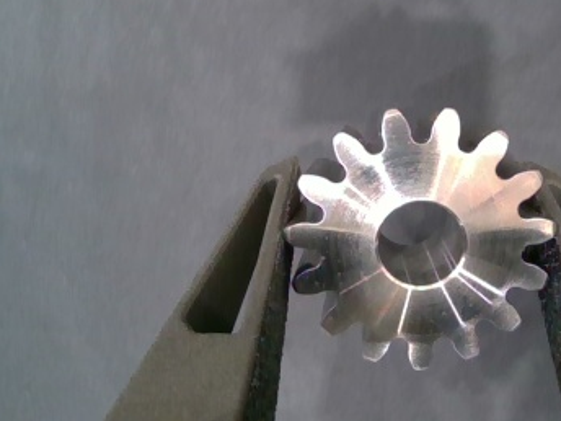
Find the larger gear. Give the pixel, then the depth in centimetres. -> <423, 255>, 10.8 cm
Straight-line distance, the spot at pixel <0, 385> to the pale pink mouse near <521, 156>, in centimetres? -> No pale pink mouse in view, so I can't say.
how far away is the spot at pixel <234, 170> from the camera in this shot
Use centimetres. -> approximately 17.4 cm
